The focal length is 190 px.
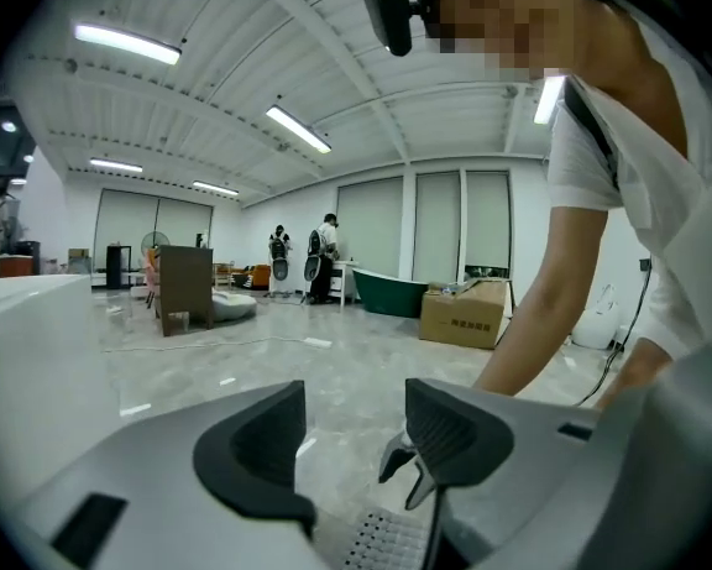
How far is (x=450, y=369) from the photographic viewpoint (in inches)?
45.51

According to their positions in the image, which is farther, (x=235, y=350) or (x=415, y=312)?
(x=415, y=312)

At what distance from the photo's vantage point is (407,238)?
10.627ft

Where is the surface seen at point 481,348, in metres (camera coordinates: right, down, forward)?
(1.221, 0.609, 1.558)

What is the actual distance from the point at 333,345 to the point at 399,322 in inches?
47.89

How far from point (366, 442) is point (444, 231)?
326.9 cm

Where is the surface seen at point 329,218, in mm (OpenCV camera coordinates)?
(-501, -1265, 3402)

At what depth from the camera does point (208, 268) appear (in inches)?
56.37

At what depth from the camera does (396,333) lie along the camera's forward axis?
1961mm

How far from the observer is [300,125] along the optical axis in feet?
6.63

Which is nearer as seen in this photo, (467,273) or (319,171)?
(467,273)

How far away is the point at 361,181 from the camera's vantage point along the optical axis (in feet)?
11.97

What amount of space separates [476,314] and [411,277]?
1.78m

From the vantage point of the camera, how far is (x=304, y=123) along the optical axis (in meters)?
2.31

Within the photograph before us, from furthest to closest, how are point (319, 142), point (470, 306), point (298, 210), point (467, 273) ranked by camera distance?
point (298, 210) → point (467, 273) → point (319, 142) → point (470, 306)

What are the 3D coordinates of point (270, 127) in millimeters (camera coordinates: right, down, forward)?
(-1383, -2555, 2349)

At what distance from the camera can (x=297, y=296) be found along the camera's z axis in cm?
401.3

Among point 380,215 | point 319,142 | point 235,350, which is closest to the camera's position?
point 235,350

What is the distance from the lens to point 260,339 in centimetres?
145.0

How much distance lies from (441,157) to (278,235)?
135.90 inches

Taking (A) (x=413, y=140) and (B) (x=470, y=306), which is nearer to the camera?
(B) (x=470, y=306)

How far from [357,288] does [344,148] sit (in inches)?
102.59

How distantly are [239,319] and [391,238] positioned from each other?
2.86 meters
